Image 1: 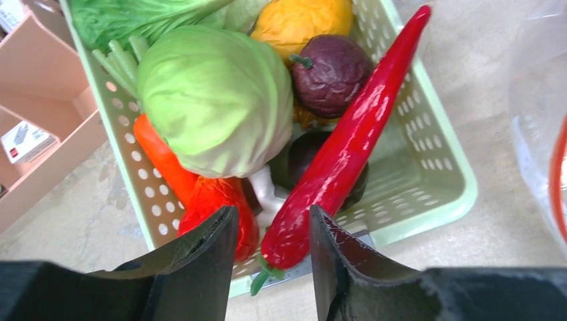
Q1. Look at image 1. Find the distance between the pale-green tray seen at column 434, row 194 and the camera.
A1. 7.2 in.

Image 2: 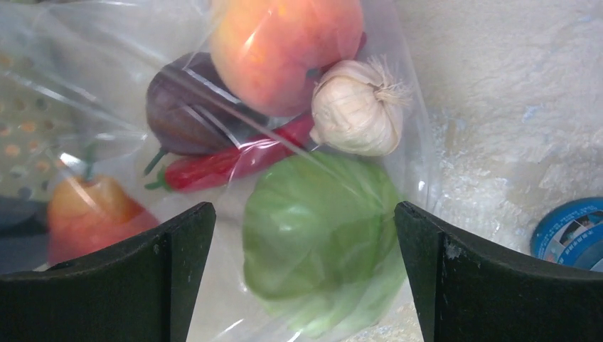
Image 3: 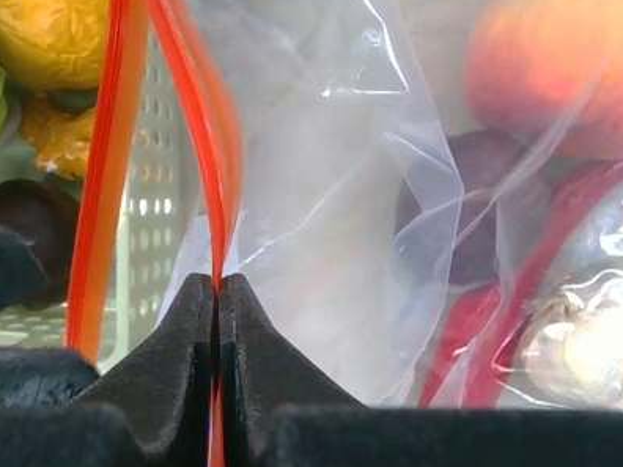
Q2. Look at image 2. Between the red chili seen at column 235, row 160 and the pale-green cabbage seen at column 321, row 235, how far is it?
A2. Roughly 3.6 in.

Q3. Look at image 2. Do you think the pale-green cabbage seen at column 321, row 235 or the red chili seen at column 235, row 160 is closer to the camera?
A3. That's the pale-green cabbage.

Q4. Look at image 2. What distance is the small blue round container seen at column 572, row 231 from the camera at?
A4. Somewhere near 6.4 in.

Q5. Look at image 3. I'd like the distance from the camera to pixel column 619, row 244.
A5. About 12.2 in from the camera.

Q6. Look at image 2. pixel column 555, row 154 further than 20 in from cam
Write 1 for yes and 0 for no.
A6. 0

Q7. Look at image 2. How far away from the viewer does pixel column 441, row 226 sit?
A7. Around 4.3 in.

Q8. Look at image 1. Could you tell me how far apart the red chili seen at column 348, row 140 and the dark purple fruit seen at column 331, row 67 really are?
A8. 1.9 in

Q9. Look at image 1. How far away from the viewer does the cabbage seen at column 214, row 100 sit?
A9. 5.7 in, roughly.

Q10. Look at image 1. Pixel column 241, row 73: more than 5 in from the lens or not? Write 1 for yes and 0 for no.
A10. 1

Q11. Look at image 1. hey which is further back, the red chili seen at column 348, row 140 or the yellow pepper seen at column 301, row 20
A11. The yellow pepper.

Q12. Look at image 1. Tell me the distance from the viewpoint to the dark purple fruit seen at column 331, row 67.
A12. The camera is 6.9 in from the dark purple fruit seen at column 331, row 67.

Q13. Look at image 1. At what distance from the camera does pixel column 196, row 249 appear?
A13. That's 3.4 in.

